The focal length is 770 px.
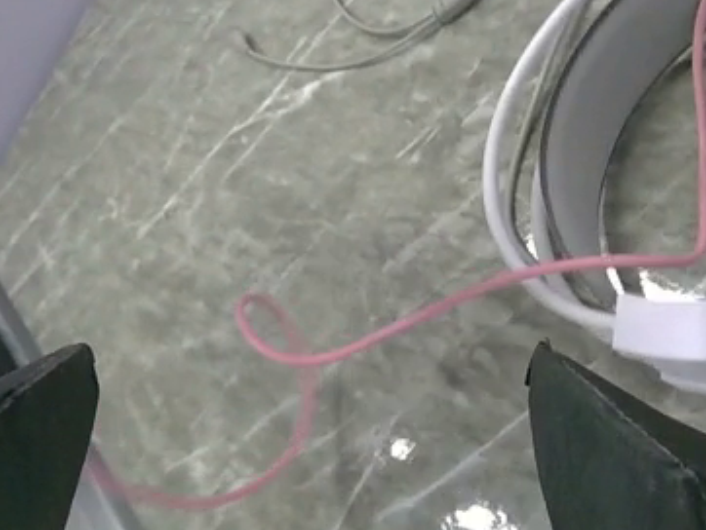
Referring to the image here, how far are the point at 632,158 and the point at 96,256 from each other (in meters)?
0.403

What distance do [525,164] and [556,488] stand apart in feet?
0.788

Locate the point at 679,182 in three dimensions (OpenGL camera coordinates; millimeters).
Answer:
(128, 32, -303)

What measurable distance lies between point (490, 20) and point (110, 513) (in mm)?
355

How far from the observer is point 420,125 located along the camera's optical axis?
15.88 inches

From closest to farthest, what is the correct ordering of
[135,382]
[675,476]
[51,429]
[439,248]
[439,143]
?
[675,476] < [51,429] < [439,248] < [439,143] < [135,382]

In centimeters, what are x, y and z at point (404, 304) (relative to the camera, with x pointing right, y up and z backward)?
(2.5, -1.9, -36.8)

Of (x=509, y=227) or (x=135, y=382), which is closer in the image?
(x=509, y=227)

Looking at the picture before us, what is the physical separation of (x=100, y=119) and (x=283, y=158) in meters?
0.258

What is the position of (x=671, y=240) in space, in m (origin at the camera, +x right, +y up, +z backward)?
(0.122, 0.009, -0.297)

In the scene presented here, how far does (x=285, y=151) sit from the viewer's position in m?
0.470

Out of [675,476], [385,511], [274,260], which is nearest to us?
[675,476]

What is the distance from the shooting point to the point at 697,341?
0.720 feet

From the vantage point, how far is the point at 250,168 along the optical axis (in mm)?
487

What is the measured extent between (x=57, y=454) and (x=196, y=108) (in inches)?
17.89

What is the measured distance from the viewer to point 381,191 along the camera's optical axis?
1.329ft

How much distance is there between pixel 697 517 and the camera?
0.080 m

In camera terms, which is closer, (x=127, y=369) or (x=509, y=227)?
(x=509, y=227)

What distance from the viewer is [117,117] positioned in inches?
24.76

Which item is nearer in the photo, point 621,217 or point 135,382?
point 621,217

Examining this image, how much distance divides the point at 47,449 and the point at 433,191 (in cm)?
28.0

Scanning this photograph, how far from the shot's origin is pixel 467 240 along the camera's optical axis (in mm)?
358

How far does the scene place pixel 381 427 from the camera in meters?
0.352
